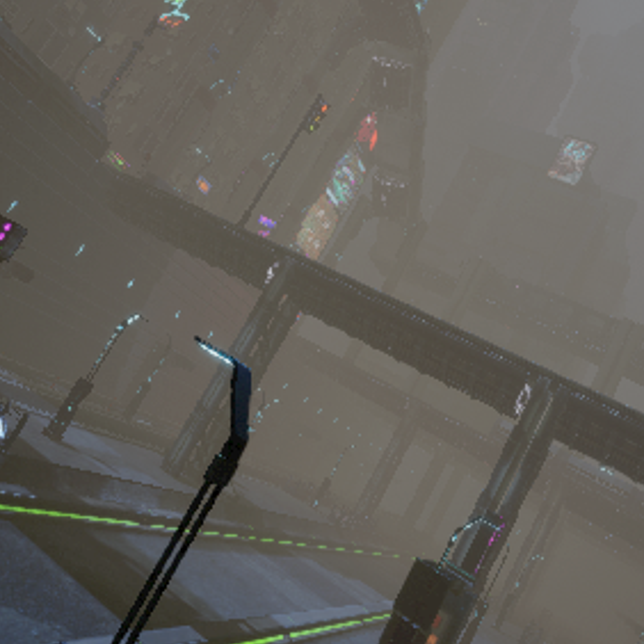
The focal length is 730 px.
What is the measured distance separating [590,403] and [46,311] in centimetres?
2928

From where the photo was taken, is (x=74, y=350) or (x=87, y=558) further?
(x=74, y=350)

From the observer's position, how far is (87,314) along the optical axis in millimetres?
44815

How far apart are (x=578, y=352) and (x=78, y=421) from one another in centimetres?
6018

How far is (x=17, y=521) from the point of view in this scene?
2124 centimetres

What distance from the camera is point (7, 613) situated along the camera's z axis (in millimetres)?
15925

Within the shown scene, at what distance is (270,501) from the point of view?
4790cm

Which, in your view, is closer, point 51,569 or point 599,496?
point 51,569

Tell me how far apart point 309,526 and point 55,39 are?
1424 inches

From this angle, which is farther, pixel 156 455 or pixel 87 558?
pixel 156 455

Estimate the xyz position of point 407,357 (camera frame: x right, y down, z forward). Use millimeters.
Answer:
(3798, 1407, 34038)

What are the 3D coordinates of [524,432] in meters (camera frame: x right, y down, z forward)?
(8.22, 4.34, 31.37)

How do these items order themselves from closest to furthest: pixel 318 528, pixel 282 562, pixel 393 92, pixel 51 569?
pixel 51 569
pixel 282 562
pixel 318 528
pixel 393 92

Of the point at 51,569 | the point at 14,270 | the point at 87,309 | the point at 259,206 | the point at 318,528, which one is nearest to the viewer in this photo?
the point at 51,569

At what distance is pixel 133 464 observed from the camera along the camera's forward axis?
3282 cm

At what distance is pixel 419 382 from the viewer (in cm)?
7974

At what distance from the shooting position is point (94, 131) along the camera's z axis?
3937 centimetres

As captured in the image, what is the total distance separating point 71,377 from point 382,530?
3992 cm

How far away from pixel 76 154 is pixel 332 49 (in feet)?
104

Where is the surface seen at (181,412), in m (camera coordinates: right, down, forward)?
(-11.55, 6.95, 59.87)

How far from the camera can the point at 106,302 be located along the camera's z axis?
4578 centimetres

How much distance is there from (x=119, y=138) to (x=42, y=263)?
1912 centimetres

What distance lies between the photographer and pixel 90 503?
24.4 meters
